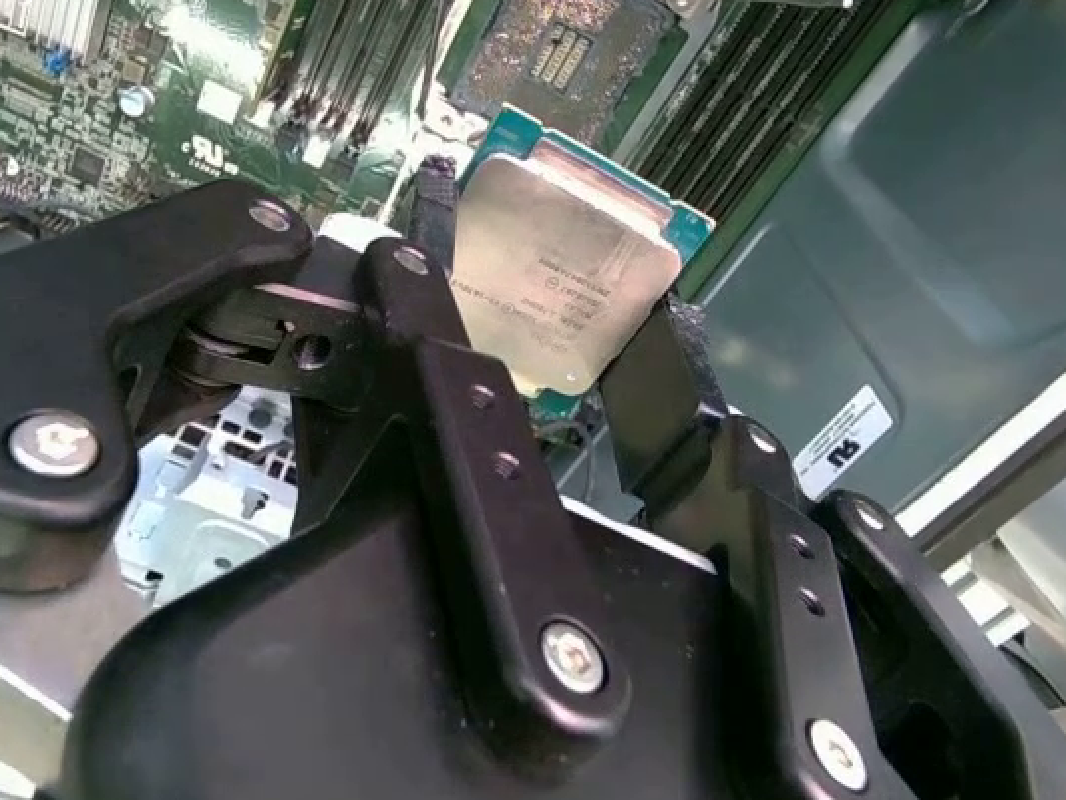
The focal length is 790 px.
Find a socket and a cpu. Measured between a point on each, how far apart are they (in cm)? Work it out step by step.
Socket: at (557, 26), depth ≈ 25.0 cm
Cpu: at (567, 257), depth ≈ 14.3 cm
Offset in the image plane ≈ 8.4 cm
Depth offset = 25.0 - 14.3 = 10.7 cm
Straight-line distance = sqrt(offset in the image plane^2 + depth offset^2) = sqrt(8.4^2 + 10.7^2) = 13.6 cm
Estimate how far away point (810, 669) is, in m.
0.07
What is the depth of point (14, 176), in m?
0.29
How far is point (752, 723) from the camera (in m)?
0.07
